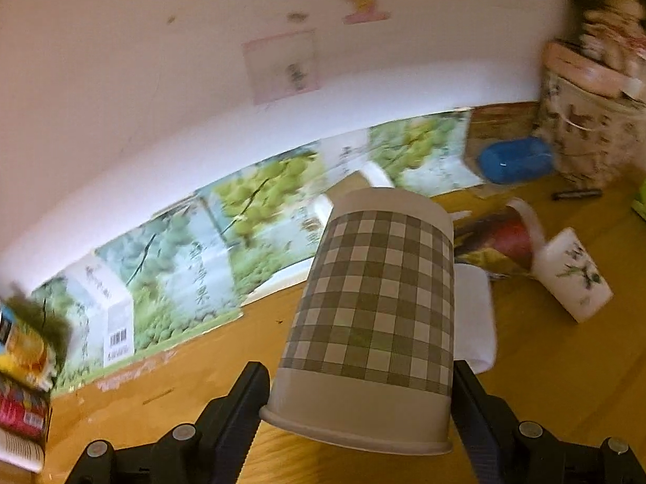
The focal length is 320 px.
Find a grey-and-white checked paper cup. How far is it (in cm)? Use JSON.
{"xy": [363, 377], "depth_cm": 8.0}
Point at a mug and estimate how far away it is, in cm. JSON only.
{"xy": [563, 266], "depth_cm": 26.7}
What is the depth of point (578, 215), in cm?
37.7
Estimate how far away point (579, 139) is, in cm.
35.5
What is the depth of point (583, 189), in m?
0.393
